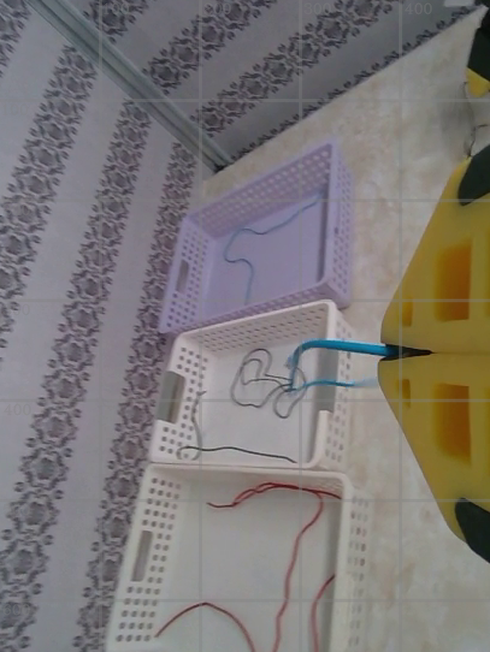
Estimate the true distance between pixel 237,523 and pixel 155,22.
86.5 cm
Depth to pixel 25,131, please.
76.1 cm
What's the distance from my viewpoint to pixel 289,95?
98.2 cm
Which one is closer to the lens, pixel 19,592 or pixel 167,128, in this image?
pixel 19,592
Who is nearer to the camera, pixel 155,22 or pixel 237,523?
pixel 237,523
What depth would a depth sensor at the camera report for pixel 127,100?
96.7 cm
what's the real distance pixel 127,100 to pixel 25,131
27.4 cm
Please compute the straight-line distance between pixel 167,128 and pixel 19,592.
90.3 cm
